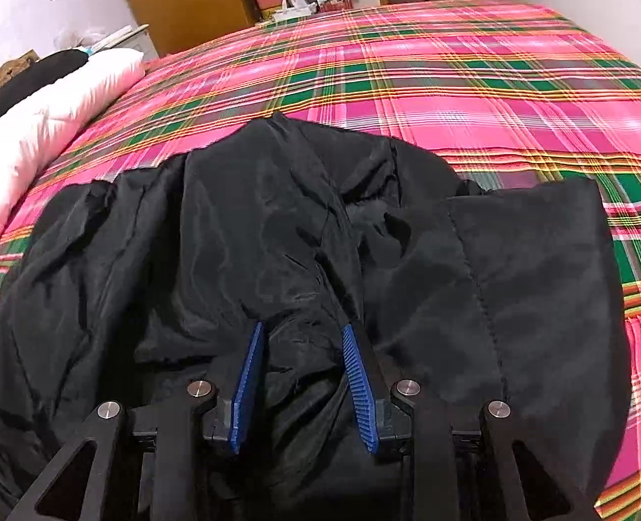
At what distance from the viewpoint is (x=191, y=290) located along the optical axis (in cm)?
14.1

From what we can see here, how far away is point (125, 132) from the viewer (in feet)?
1.504

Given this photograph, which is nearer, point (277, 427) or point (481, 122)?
point (277, 427)

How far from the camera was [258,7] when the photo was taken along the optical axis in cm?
160.5

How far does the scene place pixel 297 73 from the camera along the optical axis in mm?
411

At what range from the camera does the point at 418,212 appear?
6.07 inches

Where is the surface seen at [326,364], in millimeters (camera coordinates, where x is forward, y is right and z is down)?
(120, 3, 42)

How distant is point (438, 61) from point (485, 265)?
1.251 feet

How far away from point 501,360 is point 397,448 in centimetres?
7.9

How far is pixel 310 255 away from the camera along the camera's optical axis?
0.480 ft

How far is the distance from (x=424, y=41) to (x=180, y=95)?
0.474 metres

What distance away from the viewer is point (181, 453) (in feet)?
0.164

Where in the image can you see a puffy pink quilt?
(32,140)

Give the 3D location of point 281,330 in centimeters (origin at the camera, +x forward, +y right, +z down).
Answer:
(13.0, -1.7, 3.0)

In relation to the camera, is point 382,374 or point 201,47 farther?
point 201,47

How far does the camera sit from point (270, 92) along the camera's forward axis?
38.5cm

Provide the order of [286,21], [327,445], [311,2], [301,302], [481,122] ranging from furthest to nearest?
[311,2] > [286,21] > [481,122] > [301,302] > [327,445]

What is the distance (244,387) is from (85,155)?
0.648 meters
